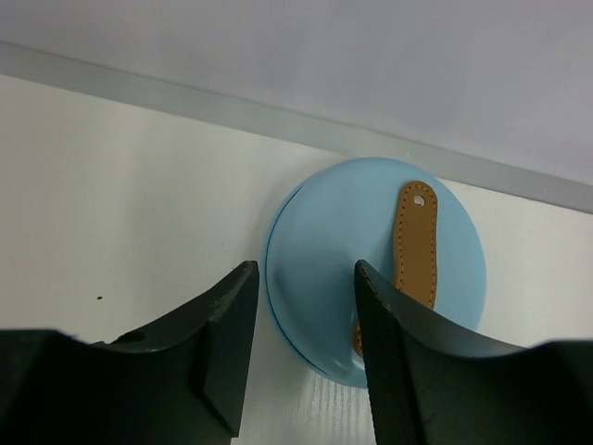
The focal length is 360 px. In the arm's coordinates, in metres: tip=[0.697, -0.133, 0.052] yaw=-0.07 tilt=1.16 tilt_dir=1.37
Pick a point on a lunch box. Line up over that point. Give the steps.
Lunch box: at (329, 241)
Where the gripper would land: (298, 272)
Offset right in the picture ≈ 0.014 m
Offset up in the picture ≈ 0.014 m
Picture right, in the arm's axes = (cos(yaw), sin(yaw)) = (cos(-0.07), sin(-0.07)) = (0.998, -0.070)
Picture up, in the arm's axes = (-sin(yaw), cos(yaw)) = (0.070, 0.998)
Move = offset right × picture right + offset up × picture up = 0.014 × (0.998, -0.070) + 0.014 × (0.070, 0.998) = (0.015, 0.013) m
Goal = tip + move = (0.697, -0.133) + (0.015, 0.013) = (0.712, -0.120) m
Length of the move = √(0.015² + 0.013²) = 0.01985 m
Lined up before the move (within 0.02 m)? 0.01985 < 0.02, so yes
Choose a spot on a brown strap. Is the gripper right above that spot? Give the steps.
Brown strap: at (416, 243)
Where the gripper would land: (298, 272)
Offset right in the picture ≈ 0.054 m
Offset up in the picture ≈ 0.015 m
Picture right, in the arm's axes = (cos(yaw), sin(yaw)) = (cos(-0.07), sin(-0.07)) = (0.998, -0.070)
Picture up, in the arm's axes = (-sin(yaw), cos(yaw)) = (0.070, 0.998)
Move = offset right × picture right + offset up × picture up = 0.054 × (0.998, -0.070) + 0.015 × (0.070, 0.998) = (0.055, 0.011) m
Goal = tip + move = (0.697, -0.133) + (0.055, 0.011) = (0.752, -0.122) m
Length of the move = √(0.055² + 0.011²) = 0.056 m
Lined up (within 0.02 m)? 0.056 ≥ 0.02, so no
